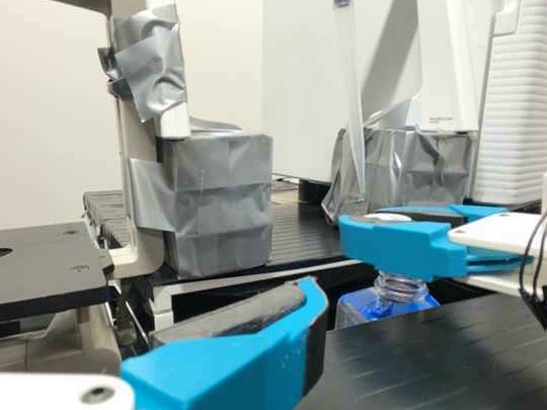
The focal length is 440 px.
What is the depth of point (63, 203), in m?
1.045
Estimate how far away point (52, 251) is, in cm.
35.1
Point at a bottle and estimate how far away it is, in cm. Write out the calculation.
Pixel: (395, 294)
Edge pixels: (338, 305), (426, 285)
Apparent size = sqrt((426 - 338)^2 + (305 - 285)^2) = 90 px
True size ≈ 7.2 cm
Depth = focal length * true size / apparent size = 440 * 7.2 / 90 = 35.2 cm
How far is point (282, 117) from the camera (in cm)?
68.7
